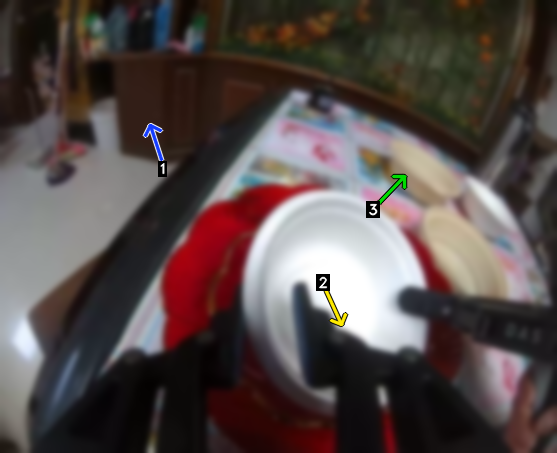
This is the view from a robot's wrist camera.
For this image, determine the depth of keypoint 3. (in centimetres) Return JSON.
{"value_cm": 31.7}

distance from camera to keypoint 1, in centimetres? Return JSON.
{"value_cm": 127.0}

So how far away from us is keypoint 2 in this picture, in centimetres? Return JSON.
{"value_cm": 14.4}

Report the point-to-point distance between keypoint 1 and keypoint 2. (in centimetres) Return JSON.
{"value_cm": 156.8}

